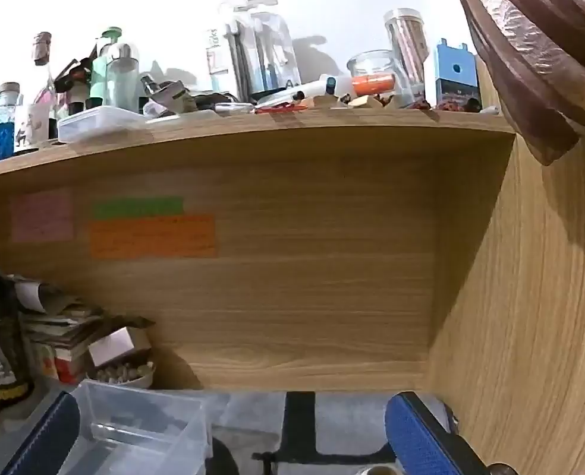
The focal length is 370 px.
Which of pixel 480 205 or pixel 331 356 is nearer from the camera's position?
pixel 480 205

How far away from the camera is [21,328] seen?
387mm

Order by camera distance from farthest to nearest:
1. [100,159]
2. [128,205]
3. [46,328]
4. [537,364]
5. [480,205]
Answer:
[128,205] → [46,328] → [480,205] → [100,159] → [537,364]

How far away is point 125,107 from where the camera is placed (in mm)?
395

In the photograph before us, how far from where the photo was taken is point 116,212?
513mm

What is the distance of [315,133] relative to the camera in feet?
1.026

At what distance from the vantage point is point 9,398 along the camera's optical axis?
1.120 feet

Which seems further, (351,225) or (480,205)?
(351,225)

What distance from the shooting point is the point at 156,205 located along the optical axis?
512 mm

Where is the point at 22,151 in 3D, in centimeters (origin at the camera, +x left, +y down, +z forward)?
(28.9, -11.0, 31.9)

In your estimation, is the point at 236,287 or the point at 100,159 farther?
the point at 236,287

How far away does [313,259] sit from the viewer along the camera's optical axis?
0.515 meters

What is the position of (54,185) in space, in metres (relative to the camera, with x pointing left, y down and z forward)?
(0.368, -0.096, 0.488)

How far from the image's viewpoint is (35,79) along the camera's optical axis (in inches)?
20.06

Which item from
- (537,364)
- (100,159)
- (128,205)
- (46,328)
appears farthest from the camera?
(128,205)

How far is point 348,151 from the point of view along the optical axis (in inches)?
17.26

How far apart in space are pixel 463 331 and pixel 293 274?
24.5 cm

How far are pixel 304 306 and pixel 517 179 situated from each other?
13.41 inches

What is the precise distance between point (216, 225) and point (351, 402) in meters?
0.307

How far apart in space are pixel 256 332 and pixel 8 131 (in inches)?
17.34

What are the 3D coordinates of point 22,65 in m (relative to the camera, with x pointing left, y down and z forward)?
(0.488, -0.362, 0.507)

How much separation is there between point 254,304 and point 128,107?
12.69 inches

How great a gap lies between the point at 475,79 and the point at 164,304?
51.5 cm
